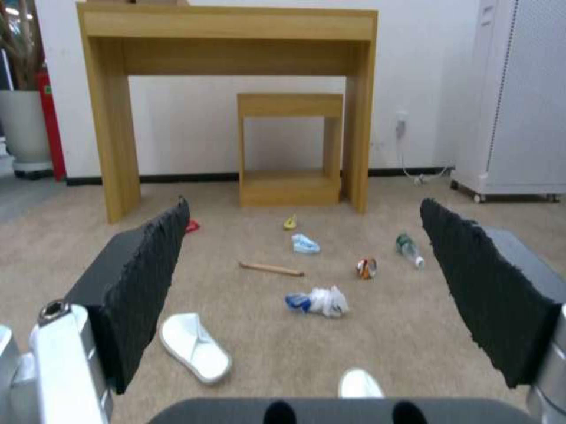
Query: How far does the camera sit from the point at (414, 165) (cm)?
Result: It's roughly 220.8 cm from the lens.
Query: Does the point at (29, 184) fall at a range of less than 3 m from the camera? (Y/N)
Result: Y.
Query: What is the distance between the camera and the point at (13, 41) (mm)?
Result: Maybe 2026 mm.
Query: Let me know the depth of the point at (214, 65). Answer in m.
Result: That's 1.649 m.
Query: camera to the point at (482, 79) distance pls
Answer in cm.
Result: Around 165.3 cm.
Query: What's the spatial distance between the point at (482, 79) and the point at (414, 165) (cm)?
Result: About 65.5 cm.
